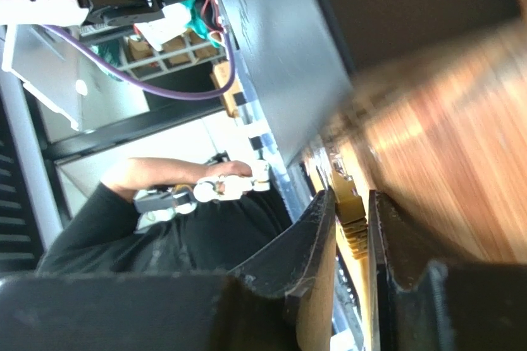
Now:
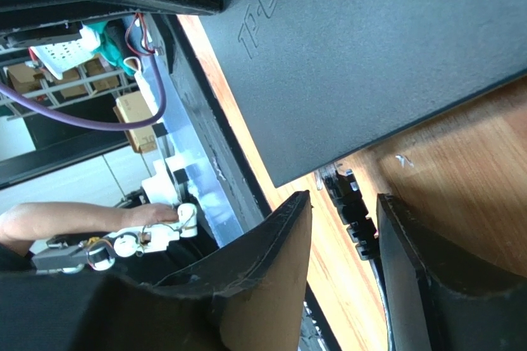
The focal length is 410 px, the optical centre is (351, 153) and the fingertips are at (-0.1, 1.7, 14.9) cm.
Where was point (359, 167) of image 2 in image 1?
[352, 154]
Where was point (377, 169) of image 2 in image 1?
[362, 158]
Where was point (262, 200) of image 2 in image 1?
[305, 173]
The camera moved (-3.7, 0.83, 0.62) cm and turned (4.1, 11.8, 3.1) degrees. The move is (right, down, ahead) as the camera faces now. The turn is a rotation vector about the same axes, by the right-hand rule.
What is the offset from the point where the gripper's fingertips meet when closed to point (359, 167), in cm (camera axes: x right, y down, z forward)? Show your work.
Same point in image 1: (352, 154)
Lens distortion: small
Without the rotation = (352, 154) rotated by (-4.1, -11.8, -3.1) degrees = (267, 186)
Parallax in x = 267 - 359 = -92 px
Pixels from centre = 267 - 351 = -84 px
Depth = (focal length * move right - pixels from centre * move ahead) / parallax = (410 * (-3.7) - (-84) * 0.62) / (-92) = (-1517 - (-52.08)) / (-92) = -1464.92 / (-92) = 15.9 cm
Right of the camera = (x - centre x) * depth / focal length = (359 - 351) * 15.9 / 410 = 0.3 cm
Down from the camera = (y - centre y) * depth / focal length = (167 - 153) * 15.9 / 410 = 0.5 cm
Offset = (right, down, depth) - fingertips = (0.3, 0.5, 15.9) - (-0.1, 1.7, 14.9) = (0.4, -1.2, 1.0) cm
Between the fingers? no
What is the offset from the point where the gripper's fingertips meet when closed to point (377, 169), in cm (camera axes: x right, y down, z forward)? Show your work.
Same point in image 1: (362, 158)
Lens distortion: small
Without the rotation = (362, 158) rotated by (-4.1, -11.8, -3.1) degrees = (278, 190)
Parallax in x = 278 - 377 = -99 px
Pixels from centre = 278 - 351 = -73 px
Depth = (focal length * move right - pixels from centre * move ahead) / parallax = (410 * (-3.7) - (-73) * 0.62) / (-99) = (-1517 - (-45.26)) / (-99) = -1471.74 / (-99) = 14.9 cm
Right of the camera = (x - centre x) * depth / focal length = (377 - 351) * 14.9 / 410 = 0.9 cm
Down from the camera = (y - centre y) * depth / focal length = (169 - 153) * 14.9 / 410 = 0.6 cm
Offset = (right, down, depth) - fingertips = (0.9, 0.6, 14.9) - (-0.1, 1.7, 14.9) = (1.0, -1.1, 0.0) cm
Between the fingers? maybe
